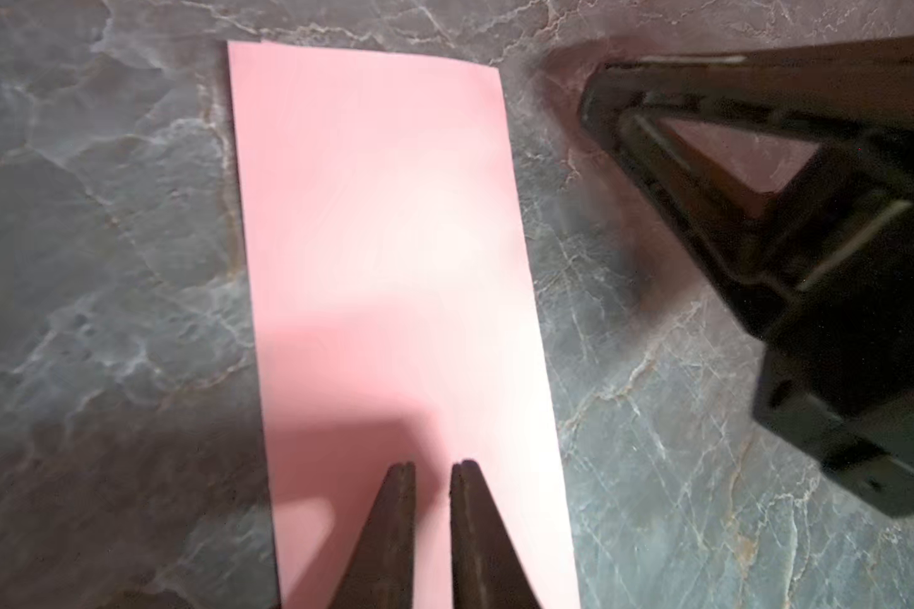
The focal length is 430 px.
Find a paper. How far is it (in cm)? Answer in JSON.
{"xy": [389, 259], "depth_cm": 10.9}
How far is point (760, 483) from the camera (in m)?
0.16
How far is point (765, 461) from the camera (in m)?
0.16
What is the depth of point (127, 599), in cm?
7.5
